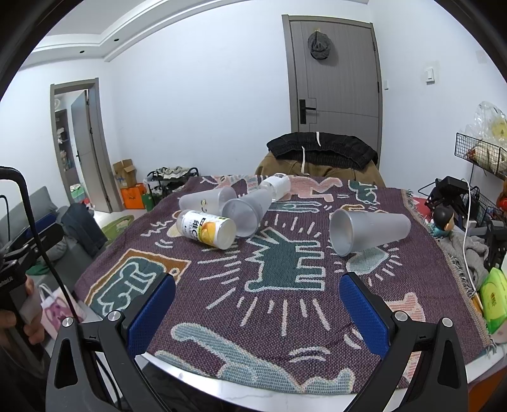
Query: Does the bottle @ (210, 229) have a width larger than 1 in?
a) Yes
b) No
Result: a) Yes
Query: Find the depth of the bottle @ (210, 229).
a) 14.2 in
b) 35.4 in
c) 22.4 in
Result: a) 14.2 in
